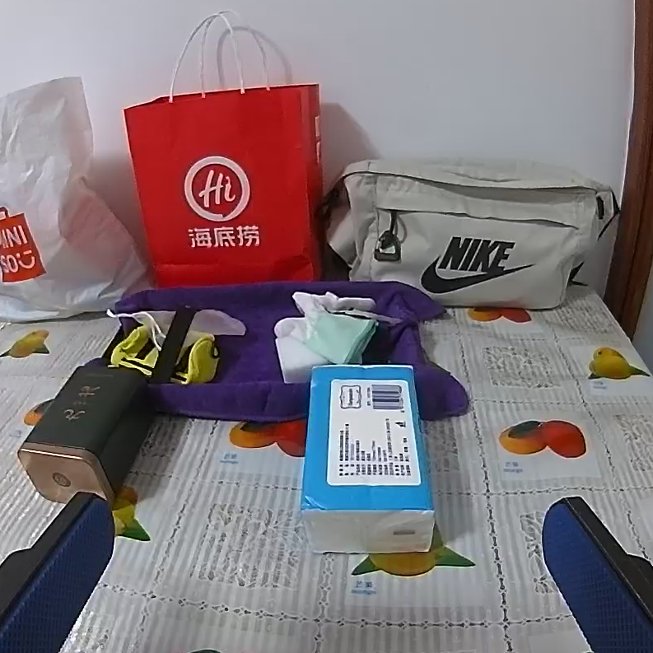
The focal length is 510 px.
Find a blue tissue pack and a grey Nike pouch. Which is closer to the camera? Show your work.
Blue tissue pack: at (366, 500), depth ≈ 32.3 cm
Grey Nike pouch: at (504, 232), depth ≈ 58.7 cm
Depths: 32.3 < 58.7
Closer: blue tissue pack
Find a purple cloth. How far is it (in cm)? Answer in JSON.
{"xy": [247, 389], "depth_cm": 45.7}
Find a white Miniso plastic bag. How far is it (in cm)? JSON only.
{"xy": [51, 247], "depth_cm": 56.0}
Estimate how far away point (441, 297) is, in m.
0.627
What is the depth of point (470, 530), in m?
0.363
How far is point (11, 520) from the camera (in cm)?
36.4
